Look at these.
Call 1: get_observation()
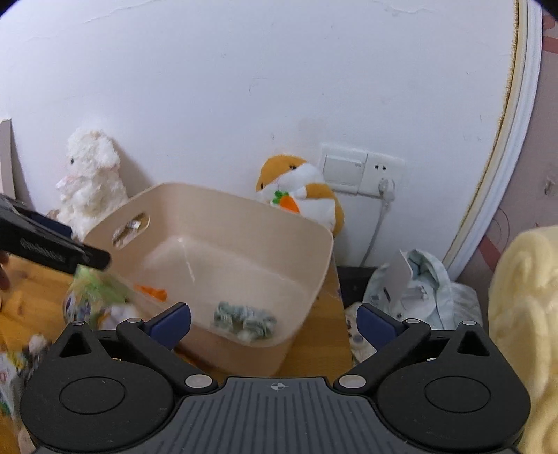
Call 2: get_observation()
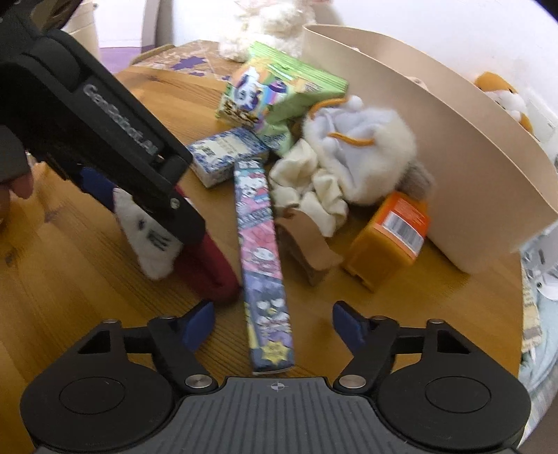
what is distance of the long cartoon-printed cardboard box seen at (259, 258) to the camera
about 15.9 centimeters

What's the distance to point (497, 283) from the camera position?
about 20.5 centimeters

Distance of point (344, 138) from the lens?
about 16.9 centimeters

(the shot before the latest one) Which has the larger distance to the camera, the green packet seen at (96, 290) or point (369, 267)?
point (369, 267)

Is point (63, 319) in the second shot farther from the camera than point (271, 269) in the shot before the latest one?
no

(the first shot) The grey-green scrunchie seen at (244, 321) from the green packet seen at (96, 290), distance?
about 19.2 centimeters

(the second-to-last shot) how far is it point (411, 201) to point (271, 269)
about 34.2 centimeters

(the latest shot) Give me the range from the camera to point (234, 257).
about 18.4 centimeters

